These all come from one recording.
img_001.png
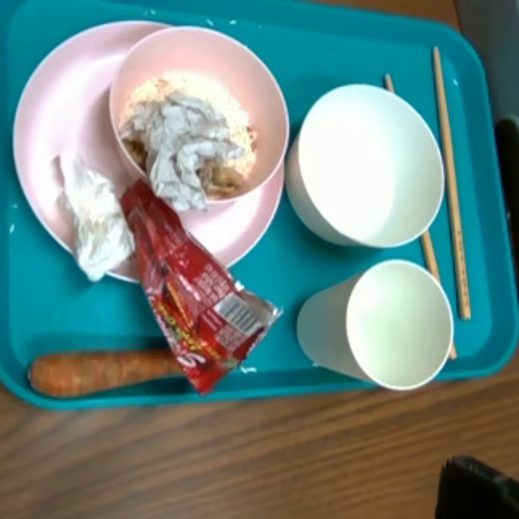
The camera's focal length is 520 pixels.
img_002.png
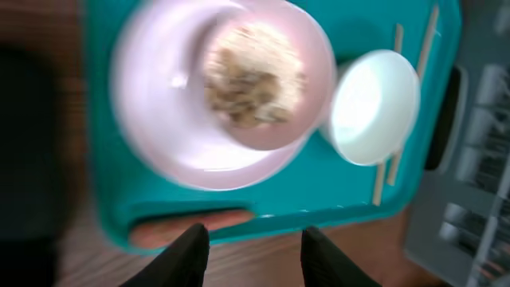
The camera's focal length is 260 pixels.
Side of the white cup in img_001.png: right.
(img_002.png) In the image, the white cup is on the right.
